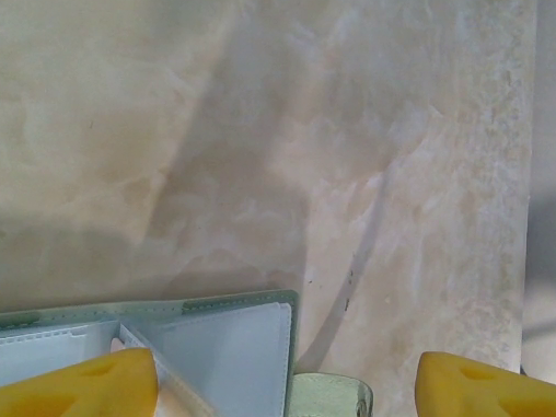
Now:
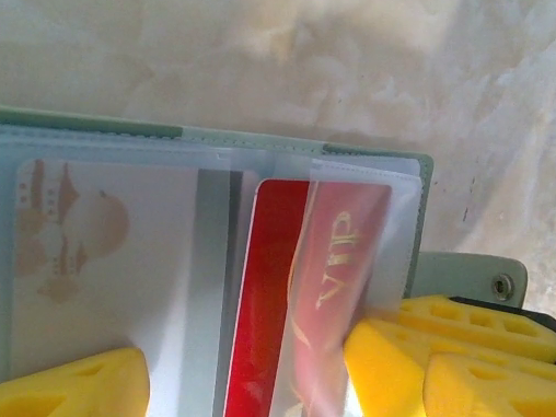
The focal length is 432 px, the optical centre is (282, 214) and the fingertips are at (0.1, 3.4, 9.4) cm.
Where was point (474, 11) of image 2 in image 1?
[333, 133]
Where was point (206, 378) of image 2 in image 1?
out of view
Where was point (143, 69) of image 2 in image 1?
out of view
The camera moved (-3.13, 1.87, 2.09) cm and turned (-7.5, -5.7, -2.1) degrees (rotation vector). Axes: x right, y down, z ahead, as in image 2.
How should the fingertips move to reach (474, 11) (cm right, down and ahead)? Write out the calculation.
In image 1: (333, 133)
Lens distortion: small
Corrected for the turn = (333, 133) rotated by (7.5, 5.7, 2.1) degrees = (384, 73)
Parallax in x = 384 - 474 = -90 px
Pixels from centre = 384 - 282 = 102 px
Depth = (focal length * move right - pixels from centre * move ahead) / parallax = (432 * (-3.13) - 102 * 2.09) / (-90) = (-1352.16 - 213.18) / (-90) = -1565.34 / (-90) = 17.4 cm
Right of the camera = (x - centre x) * depth / focal length = (474 - 282) * 17.4 / 432 = 7.7 cm
Down from the camera = (y - centre y) * depth / focal length = (11 - 214) * 17.4 / 432 = -8.2 cm
Offset = (right, down, depth) - fingertips = (7.7, -8.2, 17.4) - (0.1, 3.4, 9.4) = (7.6, -11.6, 8.0) cm
Would closing now pinch that exact spot? no
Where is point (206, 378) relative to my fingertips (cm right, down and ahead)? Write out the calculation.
In image 1: out of view, so can't triangulate
Depth by eye ≈ 10.5 cm
Right of the camera = (x - centre x) * depth / focal length = (206 - 282) * 10.5 / 432 = -1.8 cm
Down from the camera = (y - centre y) * depth / focal length = (378 - 214) * 10.5 / 432 = 4.0 cm
Offset = (right, down, depth) - fingertips = (-1.8, 4.0, 10.5) - (0.1, 3.4, 9.4) = (-1.9, 0.6, 1.1) cm
Would closing now pinch that exact spot? maybe
